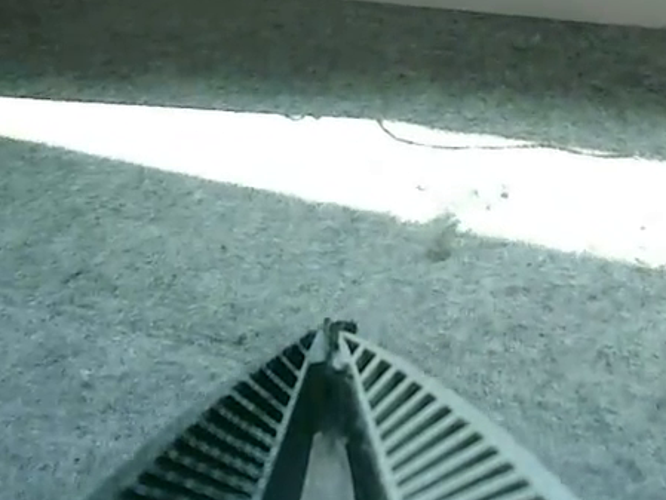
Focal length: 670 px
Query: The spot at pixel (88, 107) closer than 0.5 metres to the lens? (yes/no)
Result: yes
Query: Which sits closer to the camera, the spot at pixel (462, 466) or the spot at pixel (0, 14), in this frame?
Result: the spot at pixel (462, 466)
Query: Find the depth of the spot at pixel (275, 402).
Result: 0.108 metres
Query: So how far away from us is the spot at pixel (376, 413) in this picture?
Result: 0.105 metres
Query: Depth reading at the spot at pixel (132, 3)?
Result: 0.493 metres
